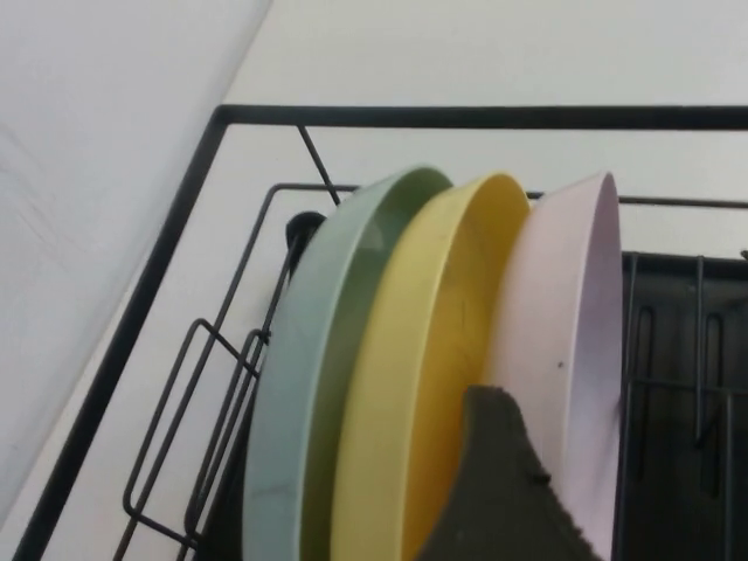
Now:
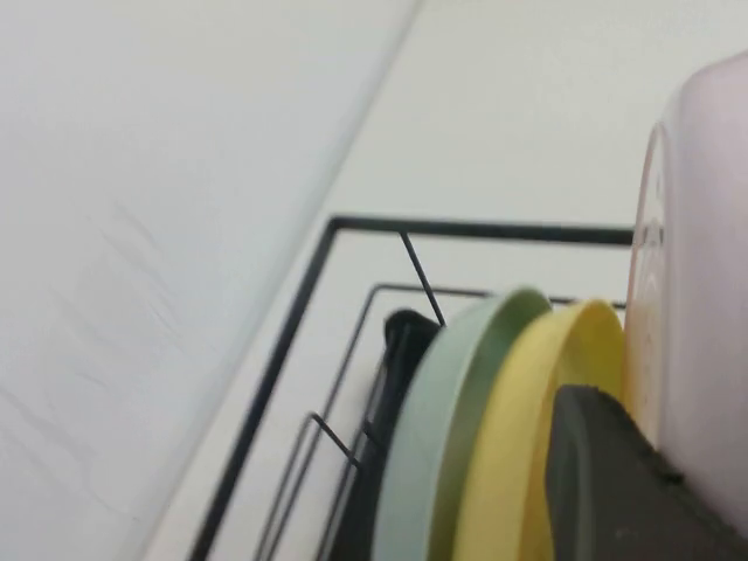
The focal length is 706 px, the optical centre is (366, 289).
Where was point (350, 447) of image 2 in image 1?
[249, 359]
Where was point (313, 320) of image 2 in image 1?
[207, 227]
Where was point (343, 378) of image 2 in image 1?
[241, 287]
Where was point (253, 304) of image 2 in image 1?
[137, 210]
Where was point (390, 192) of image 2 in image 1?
[289, 84]
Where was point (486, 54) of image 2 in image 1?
out of view
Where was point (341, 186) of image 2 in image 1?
[235, 79]
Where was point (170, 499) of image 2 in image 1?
[52, 424]
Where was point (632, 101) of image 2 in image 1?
out of view
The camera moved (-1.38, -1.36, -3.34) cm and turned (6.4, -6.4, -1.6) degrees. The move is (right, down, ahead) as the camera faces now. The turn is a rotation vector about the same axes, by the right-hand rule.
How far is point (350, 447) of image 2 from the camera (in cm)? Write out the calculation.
Match in image 1: (249, 359)
Lens distortion: small
With the camera's turn undone = (249, 359) rotated by (-6.4, 6.4, 1.6) degrees = (325, 436)
Shift in x = 325 - 350 = -25 px
Pixels from centre = 325 - 366 = -41 px
Depth = (focal length * move right - pixels from centre * move ahead) / shift = (706 * (-1.38) - (-41) * (-3.34)) / (-25) = (-974.28 - 136.94) / (-25) = -1111.22 / (-25) = 44.4 cm
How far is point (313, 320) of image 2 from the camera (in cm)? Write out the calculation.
Match in image 1: (207, 227)
Lens distortion: small
With the camera's turn undone = (207, 227) rotated by (-6.4, 6.4, 1.6) degrees = (289, 303)
Shift in x = 289 - 313 = -24 px
Pixels from centre = 289 - 366 = -77 px
Depth = (focal length * move right - pixels from centre * move ahead) / shift = (706 * (-1.38) - (-77) * (-3.34)) / (-24) = (-974.28 - 257.18) / (-24) = -1231.46 / (-24) = 51.3 cm
